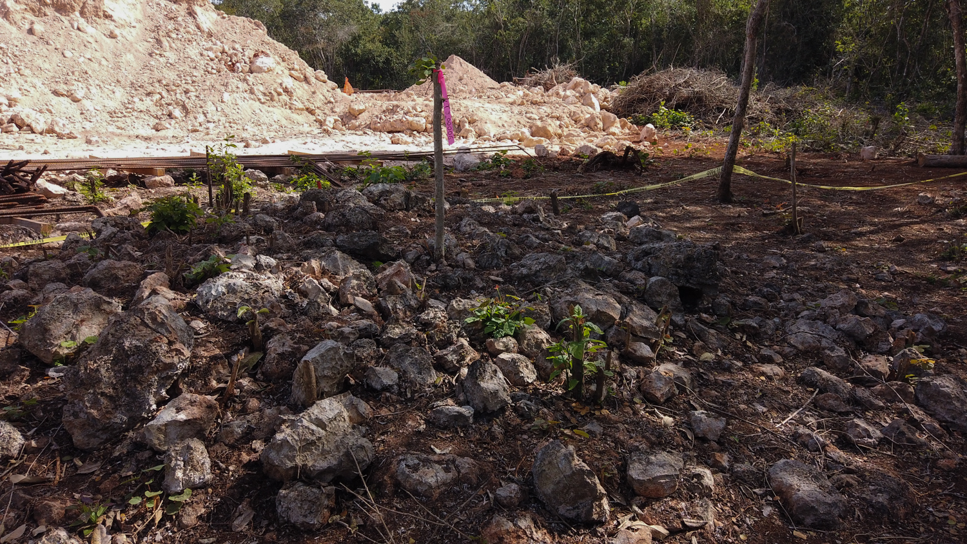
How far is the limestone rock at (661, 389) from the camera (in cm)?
288.3
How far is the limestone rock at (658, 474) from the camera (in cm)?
226.4
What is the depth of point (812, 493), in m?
2.262
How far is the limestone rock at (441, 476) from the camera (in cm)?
225.2
